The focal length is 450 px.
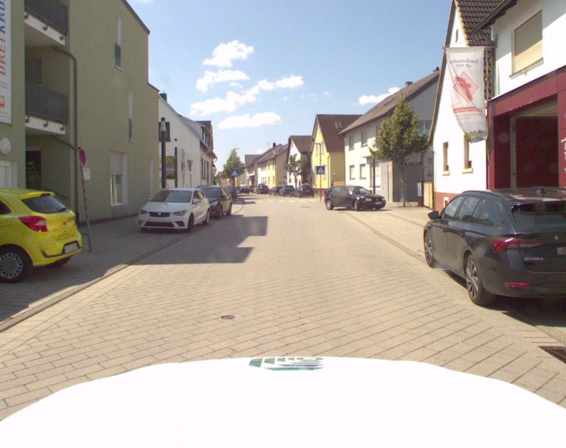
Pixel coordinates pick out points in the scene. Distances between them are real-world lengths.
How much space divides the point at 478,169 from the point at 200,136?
86.3ft

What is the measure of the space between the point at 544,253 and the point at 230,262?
5.65 m

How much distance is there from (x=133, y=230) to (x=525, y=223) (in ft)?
42.3

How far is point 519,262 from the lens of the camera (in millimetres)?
5226

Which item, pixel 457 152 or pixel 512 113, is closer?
pixel 512 113

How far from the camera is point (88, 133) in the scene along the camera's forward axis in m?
16.7

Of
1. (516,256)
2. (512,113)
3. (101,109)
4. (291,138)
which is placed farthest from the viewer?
(291,138)

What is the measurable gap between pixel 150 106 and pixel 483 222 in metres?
20.8

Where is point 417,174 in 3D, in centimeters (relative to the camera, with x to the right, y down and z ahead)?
(1017, -376, 3445)

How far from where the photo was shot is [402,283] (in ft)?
23.7

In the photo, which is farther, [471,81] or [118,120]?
[118,120]

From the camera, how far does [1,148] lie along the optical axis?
11816mm

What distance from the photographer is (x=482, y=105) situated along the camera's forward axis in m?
14.2

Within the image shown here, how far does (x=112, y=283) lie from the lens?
7459 mm

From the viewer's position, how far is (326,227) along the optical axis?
16389 mm

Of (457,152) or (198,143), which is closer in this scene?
(457,152)

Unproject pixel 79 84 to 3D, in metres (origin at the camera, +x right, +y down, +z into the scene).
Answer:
(-7.31, -4.94, 15.92)

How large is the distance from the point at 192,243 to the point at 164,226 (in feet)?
8.51

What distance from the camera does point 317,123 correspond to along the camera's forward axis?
5568 cm

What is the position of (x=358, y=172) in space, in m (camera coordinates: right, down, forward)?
(7.10, -4.93, 43.05)

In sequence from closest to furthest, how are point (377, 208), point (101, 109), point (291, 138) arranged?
point (101, 109), point (377, 208), point (291, 138)

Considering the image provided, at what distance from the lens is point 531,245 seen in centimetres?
519

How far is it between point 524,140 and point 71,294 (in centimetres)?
1328
